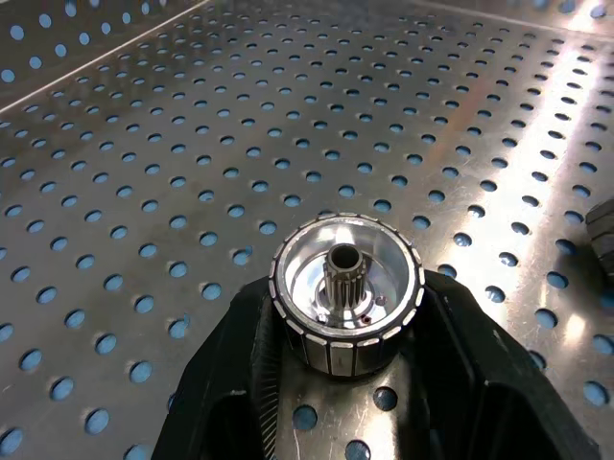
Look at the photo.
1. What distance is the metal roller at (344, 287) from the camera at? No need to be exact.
Close to 3 in.
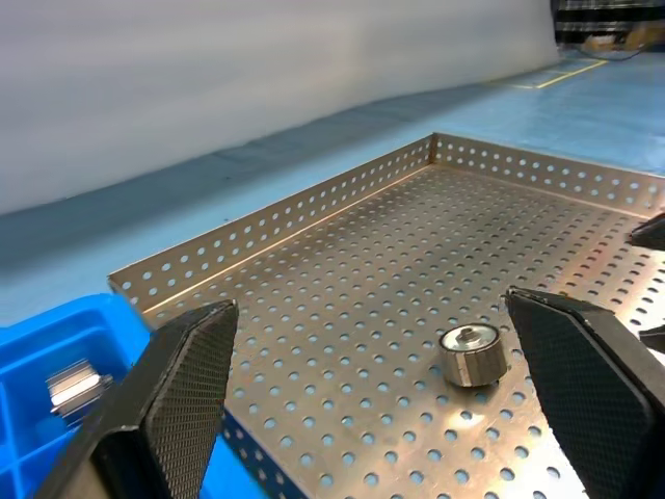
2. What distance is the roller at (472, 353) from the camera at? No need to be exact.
Close to 9 in.
